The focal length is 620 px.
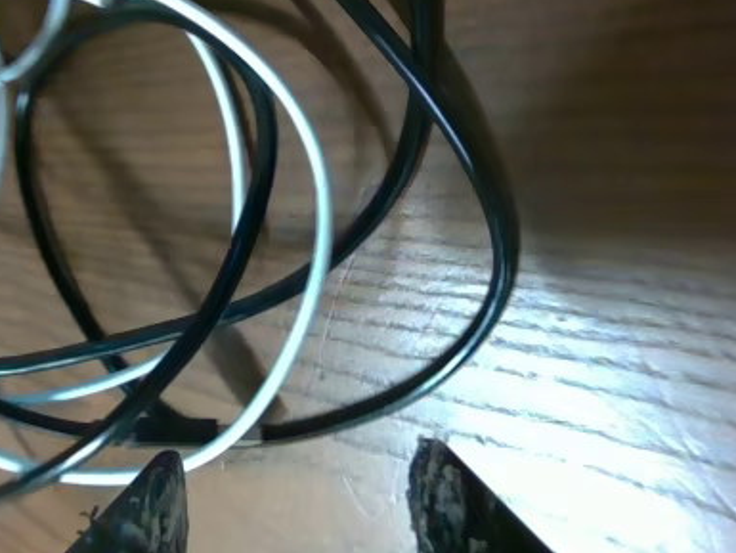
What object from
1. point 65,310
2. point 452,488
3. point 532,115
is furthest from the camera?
point 65,310

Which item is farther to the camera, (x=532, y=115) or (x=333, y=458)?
(x=333, y=458)

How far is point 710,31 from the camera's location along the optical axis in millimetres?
102

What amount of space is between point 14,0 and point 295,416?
0.137 meters

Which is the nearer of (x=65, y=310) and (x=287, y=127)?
(x=287, y=127)

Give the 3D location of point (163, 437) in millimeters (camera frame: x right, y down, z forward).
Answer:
(-62, 48, 180)

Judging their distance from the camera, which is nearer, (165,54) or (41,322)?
(165,54)

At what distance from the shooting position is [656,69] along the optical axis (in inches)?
4.17

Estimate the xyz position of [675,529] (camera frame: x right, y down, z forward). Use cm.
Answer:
(5.9, 4.9, 12.7)

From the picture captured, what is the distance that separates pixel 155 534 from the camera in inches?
2.74

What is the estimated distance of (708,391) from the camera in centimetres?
11.7

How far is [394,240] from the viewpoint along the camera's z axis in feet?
0.440

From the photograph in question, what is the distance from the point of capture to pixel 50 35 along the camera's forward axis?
156 mm

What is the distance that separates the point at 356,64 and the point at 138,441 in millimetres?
130

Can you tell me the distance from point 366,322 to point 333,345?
0.011 meters

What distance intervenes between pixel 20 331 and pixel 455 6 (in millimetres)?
179

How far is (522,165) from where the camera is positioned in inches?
4.68

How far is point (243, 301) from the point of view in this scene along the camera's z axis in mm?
149

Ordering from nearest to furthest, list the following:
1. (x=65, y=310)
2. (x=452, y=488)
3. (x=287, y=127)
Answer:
1. (x=452, y=488)
2. (x=287, y=127)
3. (x=65, y=310)

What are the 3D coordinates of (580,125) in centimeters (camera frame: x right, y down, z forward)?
(3.6, -2.6, 11.3)

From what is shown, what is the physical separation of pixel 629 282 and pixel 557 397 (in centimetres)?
2.7

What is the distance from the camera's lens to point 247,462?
17.3cm

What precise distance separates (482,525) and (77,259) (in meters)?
0.153
